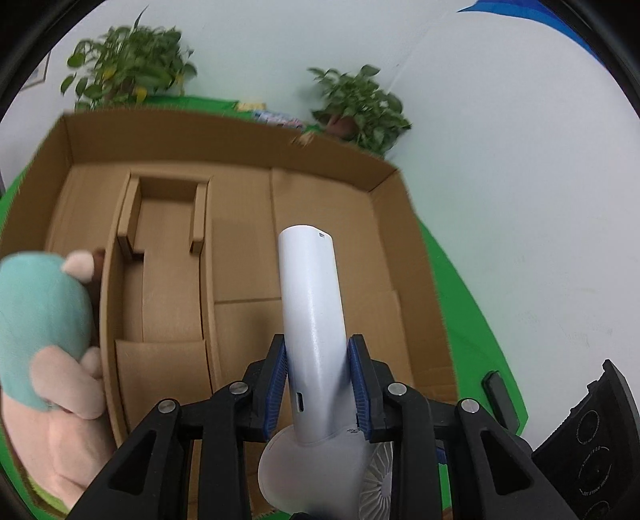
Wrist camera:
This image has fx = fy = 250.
Is it the case that the spot at pixel column 485, row 313 lies farther from the camera than the spot at pixel column 175, row 229?
(A) Yes (B) No
Answer: A
Is it the case that the spot at pixel column 217, row 272 lies farther from the camera than the spot at pixel column 526, row 225?
(A) No (B) Yes
Answer: A
Is it the case that the spot at pixel column 408, row 215 lies farther from the camera than the spot at pixel column 443, row 80?
(A) No (B) Yes
Answer: A
camera to the spot at pixel column 207, row 81 distance pls
(A) 782mm (B) 164mm (C) 358mm (D) 1708mm
Answer: A
Straight-line distance, the spot at pixel column 207, row 81 to the spot at pixel column 217, row 272?
(A) 2510mm (B) 1682mm (C) 1128mm (D) 3744mm
Answer: C
